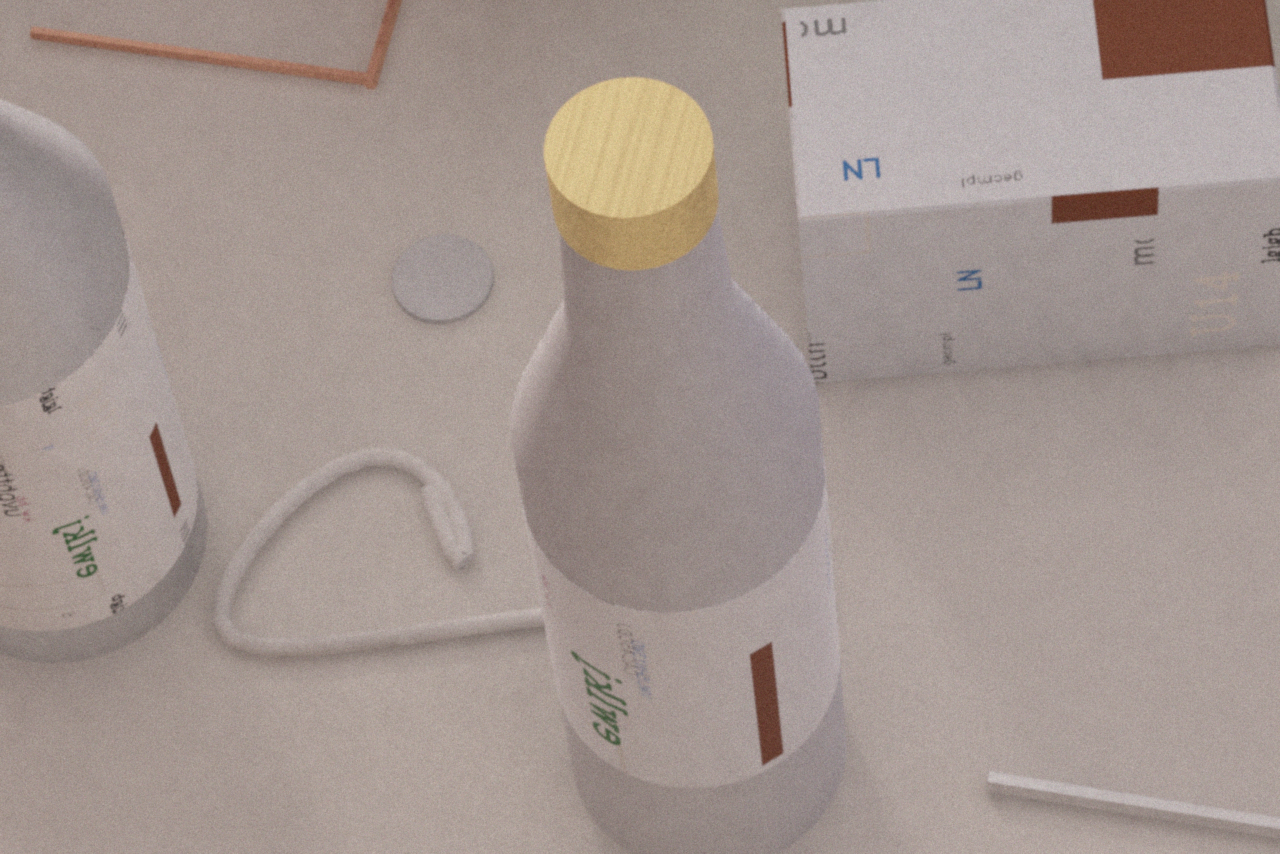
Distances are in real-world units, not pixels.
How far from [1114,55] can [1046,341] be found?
7.0 cm

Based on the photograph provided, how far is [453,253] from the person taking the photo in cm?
113.0

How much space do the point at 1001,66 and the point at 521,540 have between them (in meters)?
0.15

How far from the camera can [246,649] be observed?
107.9cm

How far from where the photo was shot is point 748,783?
1.01 metres

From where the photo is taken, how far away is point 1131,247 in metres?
1.06

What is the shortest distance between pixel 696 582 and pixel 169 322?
23.1cm

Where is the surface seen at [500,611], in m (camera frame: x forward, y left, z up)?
(1.082, 0.031, -0.041)

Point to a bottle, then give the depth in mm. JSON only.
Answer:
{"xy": [675, 501], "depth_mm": 920}

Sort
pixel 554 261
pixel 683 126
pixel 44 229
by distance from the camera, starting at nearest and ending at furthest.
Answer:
pixel 683 126
pixel 44 229
pixel 554 261

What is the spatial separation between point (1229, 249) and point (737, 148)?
132 mm

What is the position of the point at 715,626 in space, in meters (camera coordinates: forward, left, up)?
(0.954, -0.015, -0.039)

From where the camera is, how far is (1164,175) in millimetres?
1048

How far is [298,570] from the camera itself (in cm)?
109.2

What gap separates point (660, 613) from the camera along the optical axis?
3.109ft

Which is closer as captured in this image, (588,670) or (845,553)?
(588,670)

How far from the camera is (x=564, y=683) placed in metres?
1.00

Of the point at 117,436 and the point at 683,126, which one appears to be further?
the point at 117,436
